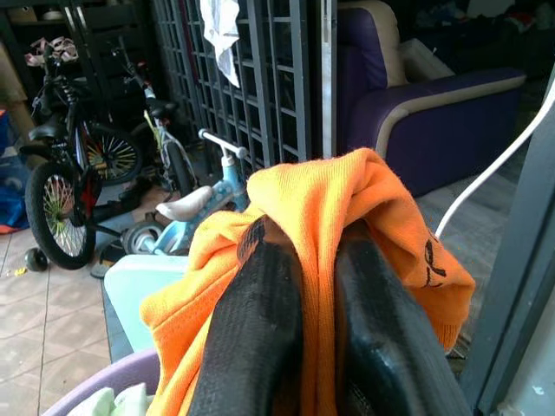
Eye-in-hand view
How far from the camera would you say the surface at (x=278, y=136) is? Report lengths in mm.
1254mm
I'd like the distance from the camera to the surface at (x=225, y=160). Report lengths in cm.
137cm
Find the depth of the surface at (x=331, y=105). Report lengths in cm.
116cm
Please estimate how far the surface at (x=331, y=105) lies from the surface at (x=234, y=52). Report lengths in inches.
18in
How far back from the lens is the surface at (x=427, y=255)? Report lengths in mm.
94mm
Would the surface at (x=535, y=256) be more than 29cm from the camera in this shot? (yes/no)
Yes
